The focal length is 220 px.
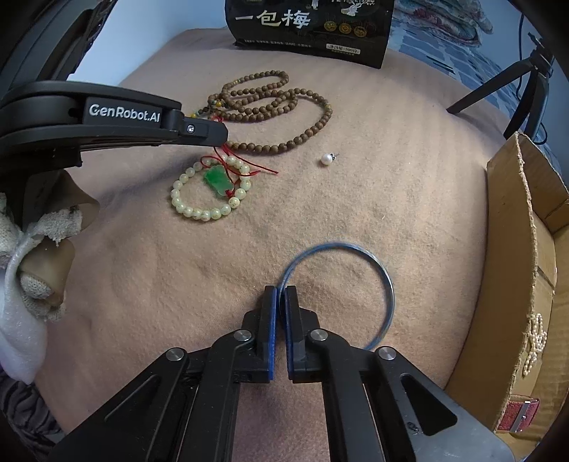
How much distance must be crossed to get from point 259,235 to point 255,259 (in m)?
0.016

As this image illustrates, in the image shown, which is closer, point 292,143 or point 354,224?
point 354,224

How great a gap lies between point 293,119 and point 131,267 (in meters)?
0.179

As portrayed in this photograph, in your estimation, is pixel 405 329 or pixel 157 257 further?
pixel 157 257

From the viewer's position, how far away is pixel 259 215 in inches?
5.52

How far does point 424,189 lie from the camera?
0.138 meters

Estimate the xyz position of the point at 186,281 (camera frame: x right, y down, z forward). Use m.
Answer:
(-0.059, 0.029, 0.128)

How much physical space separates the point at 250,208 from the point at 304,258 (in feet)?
0.158

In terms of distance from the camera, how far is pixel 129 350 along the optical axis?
0.370ft

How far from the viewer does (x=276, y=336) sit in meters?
0.112

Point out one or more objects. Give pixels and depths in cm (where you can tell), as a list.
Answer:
- pearl strand [533,345]
- thin blue-silver bangle [388,284]
- red strap [519,414]
- green pendant [218,180]: 15.3 cm
- pale bead bracelet [199,213]
- open cardboard box [516,249]

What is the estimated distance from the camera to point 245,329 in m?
0.082

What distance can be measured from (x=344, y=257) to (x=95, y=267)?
199mm

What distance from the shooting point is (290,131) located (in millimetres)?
166

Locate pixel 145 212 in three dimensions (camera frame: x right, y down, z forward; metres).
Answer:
(-0.107, -0.019, 0.151)

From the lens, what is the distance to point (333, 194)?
14.1cm

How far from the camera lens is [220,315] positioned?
0.391 ft

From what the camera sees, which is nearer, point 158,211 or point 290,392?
point 290,392
